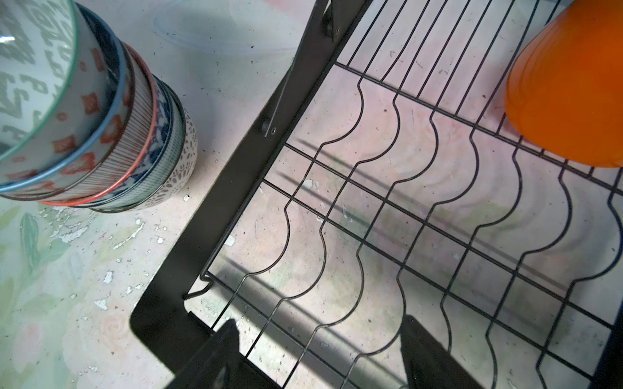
Find how much deeper pixel (380, 93) is than pixel (410, 369) in this image.
=> My estimate is 13.3 cm.
Compute the depth of the dish rack @ (216, 215) in camera coordinates.
=> Close to 16.7 cm.
What's the spatial distance between the dish rack @ (216, 215) and the orange bowl @ (569, 84)?
=> About 25.7 cm, straight-line.
How far does the camera sit from the orange bowl @ (569, 84)?
=> It's about 14.4 cm away.
